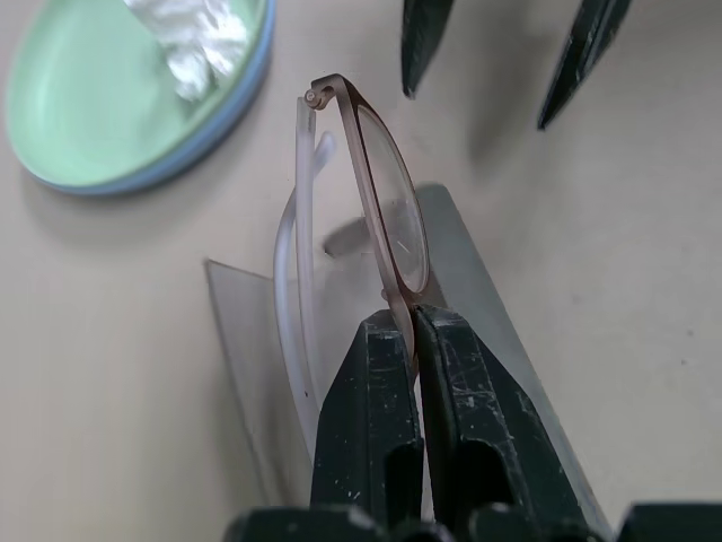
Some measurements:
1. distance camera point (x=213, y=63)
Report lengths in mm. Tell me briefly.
Depth: 240 millimetres.
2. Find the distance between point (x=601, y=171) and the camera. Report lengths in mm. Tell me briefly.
183 millimetres, roughly.
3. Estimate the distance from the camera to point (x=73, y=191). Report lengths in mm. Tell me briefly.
Roughly 249 millimetres.
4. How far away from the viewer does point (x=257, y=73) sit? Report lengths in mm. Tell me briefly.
237 millimetres or so.
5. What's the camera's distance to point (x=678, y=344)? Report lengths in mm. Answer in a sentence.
The depth is 159 millimetres.
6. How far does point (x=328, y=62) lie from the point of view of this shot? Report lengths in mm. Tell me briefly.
Roughly 237 millimetres from the viewpoint.
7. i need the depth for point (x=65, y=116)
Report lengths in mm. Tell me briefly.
Looks like 276 millimetres.
